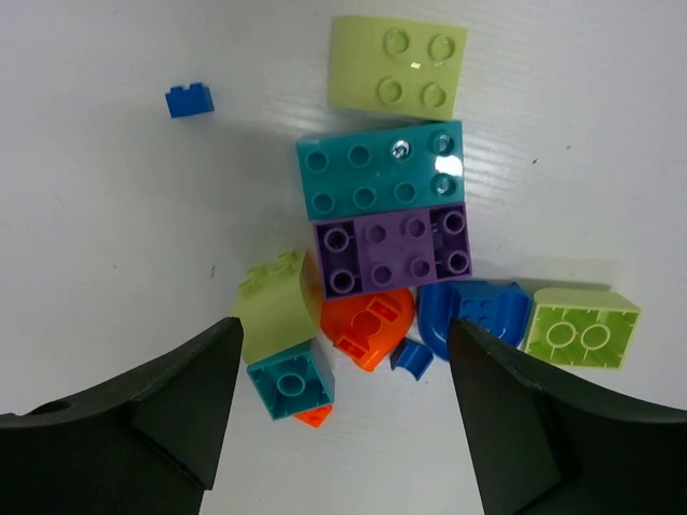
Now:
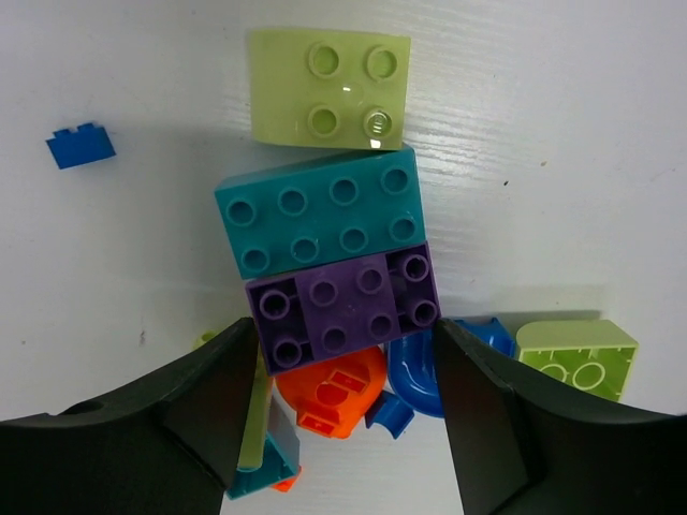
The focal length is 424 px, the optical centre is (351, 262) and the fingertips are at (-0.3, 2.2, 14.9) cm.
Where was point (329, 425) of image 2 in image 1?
[360, 350]
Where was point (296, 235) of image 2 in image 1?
[359, 184]
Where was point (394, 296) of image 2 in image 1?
[433, 246]
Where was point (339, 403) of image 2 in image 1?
[371, 334]
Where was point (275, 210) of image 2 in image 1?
[344, 162]
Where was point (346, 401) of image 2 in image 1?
[377, 333]
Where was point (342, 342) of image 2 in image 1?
[388, 278]
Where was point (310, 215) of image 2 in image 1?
[372, 168]
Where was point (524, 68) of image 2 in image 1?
[557, 63]
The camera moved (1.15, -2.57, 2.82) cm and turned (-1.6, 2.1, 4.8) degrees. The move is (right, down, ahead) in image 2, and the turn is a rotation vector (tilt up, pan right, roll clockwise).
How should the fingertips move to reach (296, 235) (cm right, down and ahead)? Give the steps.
Match in image 1: (359, 184)
Lens distortion: small
Without the rotation = (359, 184) rotated by (1.6, -2.1, -4.8) degrees = (336, 172)
Disparity in y = 172 - 235 = -63 px
Pixels from centre = 172 - 262 = -90 px
Depth = (focal length × move down - pixels from centre × move ahead) / disparity = (424 × (-2.57) - (-90) × 2.82) / (-63) = (-1089.68 - (-253.8)) / (-63) = -835.88 / (-63) = 13.3 cm
Right of the camera = (x - centre x) × depth / focal length = (296 - 351) × 13.3 / 424 = -1.7 cm
Down from the camera = (y - centre y) × depth / focal length = (235 - 262) × 13.3 / 424 = -0.8 cm
Offset = (right, down, depth) - fingertips = (-1.7, -0.8, 13.3) - (-0.3, 2.2, 14.9) = (-1.4, -3.0, -1.6) cm
Is that point where the fingertips would close? no
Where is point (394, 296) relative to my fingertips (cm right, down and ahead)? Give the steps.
Match in image 1: (433, 246)
Lens distortion: small
Without the rotation = (433, 246) rotated by (1.6, -2.1, -4.8) degrees = (415, 228)
Disparity in y = 228 - 296 = -68 px
Pixels from centre = 228 - 262 = -34 px
Depth = (focal length × move down - pixels from centre × move ahead) / disparity = (424 × (-2.57) - (-34) × 2.82) / (-68) = (-1089.68 - (-95.88)) / (-68) = -993.8 / (-68) = 14.6 cm
Right of the camera = (x - centre x) × depth / focal length = (394 - 351) × 14.6 / 424 = 1.5 cm
Down from the camera = (y - centre y) × depth / focal length = (296 - 262) × 14.6 / 424 = 1.2 cm
Offset = (right, down, depth) - fingertips = (1.5, 1.2, 14.6) - (-0.3, 2.2, 14.9) = (1.8, -1.0, -0.3) cm
Is that point where the fingertips would close? maybe
